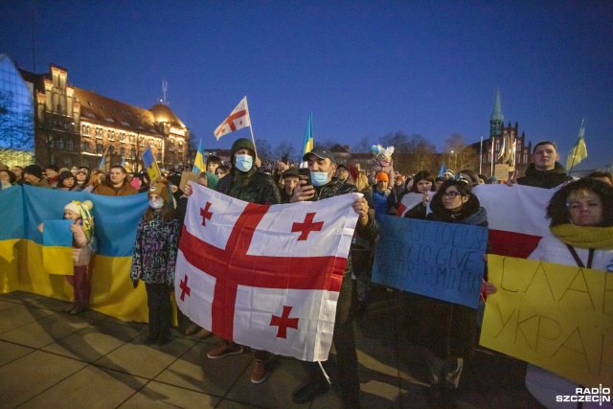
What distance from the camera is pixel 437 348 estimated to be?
8.21 feet

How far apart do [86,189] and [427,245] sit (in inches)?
214

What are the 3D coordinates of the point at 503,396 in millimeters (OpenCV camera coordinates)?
(1762, 1715, 2768)

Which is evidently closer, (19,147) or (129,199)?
(129,199)

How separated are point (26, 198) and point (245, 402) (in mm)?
4742

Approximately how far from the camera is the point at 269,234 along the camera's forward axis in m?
2.63

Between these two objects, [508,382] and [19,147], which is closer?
[508,382]

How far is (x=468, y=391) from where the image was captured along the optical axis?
111 inches

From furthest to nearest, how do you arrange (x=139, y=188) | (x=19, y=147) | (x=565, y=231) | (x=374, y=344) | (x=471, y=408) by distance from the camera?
(x=19, y=147)
(x=139, y=188)
(x=374, y=344)
(x=471, y=408)
(x=565, y=231)

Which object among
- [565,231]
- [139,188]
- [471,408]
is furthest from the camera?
[139,188]

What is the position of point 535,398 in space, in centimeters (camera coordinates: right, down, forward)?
(136, 115, 184)

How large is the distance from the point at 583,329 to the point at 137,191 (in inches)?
203

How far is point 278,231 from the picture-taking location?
2.60 m

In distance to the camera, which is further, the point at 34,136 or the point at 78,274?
the point at 34,136

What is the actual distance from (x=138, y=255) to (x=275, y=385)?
2008 millimetres

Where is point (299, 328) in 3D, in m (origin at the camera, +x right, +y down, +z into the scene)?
(-0.05, 0.91, 2.28)

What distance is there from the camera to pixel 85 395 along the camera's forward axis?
259cm

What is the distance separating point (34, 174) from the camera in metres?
5.93

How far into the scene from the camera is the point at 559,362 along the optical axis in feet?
5.88

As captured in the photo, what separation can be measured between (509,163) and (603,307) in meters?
8.31

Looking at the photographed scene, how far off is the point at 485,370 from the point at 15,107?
5612 centimetres

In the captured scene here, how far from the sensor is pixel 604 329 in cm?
169

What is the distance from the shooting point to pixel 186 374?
294 cm
